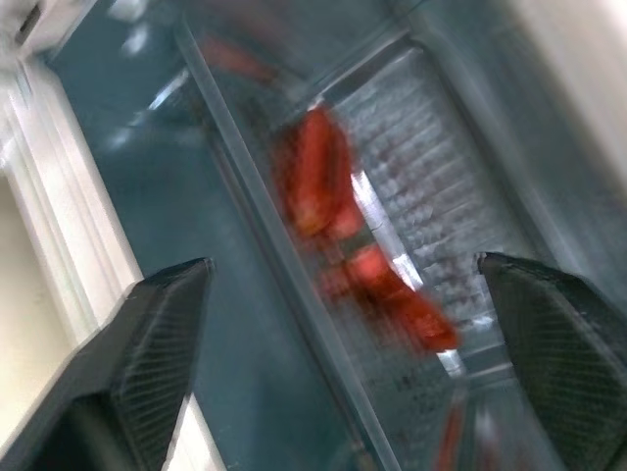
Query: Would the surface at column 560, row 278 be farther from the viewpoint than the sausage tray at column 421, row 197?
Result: no
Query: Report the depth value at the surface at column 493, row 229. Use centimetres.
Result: 37.4
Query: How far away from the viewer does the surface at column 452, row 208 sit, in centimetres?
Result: 38.7
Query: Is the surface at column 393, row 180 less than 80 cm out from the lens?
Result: yes
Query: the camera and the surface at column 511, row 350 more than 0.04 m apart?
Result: yes
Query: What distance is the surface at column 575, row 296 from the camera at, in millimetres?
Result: 70
